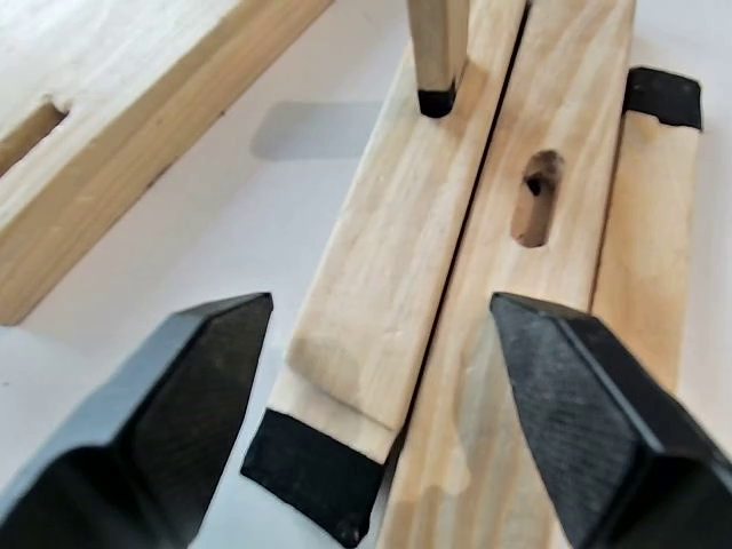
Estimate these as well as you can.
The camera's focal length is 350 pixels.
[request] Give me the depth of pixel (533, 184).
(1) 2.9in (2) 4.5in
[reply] 2
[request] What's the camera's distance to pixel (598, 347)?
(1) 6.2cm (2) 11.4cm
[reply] 1
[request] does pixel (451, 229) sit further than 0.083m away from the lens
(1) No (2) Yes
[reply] 2
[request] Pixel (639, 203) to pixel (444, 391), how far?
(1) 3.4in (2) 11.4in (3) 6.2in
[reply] 1
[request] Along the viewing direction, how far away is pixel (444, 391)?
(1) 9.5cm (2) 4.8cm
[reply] 1
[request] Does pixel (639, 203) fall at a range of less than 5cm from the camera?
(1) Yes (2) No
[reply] 2
